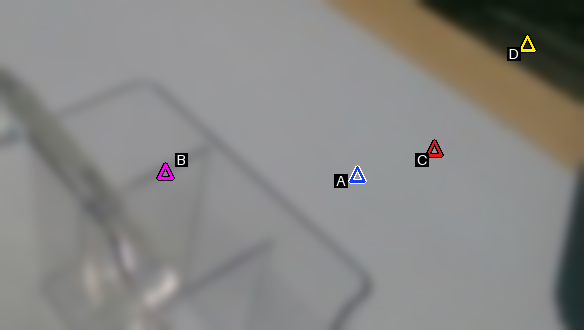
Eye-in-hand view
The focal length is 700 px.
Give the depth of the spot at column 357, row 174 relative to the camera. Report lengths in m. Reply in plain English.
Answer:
The z-distance from the camera to the spot at column 357, row 174 is 0.428 m.
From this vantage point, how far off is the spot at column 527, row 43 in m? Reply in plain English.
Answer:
The distance from the camera to the spot at column 527, row 43 is 1.954 m.
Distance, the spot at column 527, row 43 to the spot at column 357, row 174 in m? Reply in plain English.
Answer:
The segment joining the spot at column 527, row 43 and the spot at column 357, row 174 has a length of 1.655 m.
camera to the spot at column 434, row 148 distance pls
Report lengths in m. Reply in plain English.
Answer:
In this image, the depth of the spot at column 434, row 148 is roughly 0.459 m.
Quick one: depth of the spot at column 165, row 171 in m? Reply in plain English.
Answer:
The camera sees the spot at column 165, row 171 at a depth of 0.265 m.
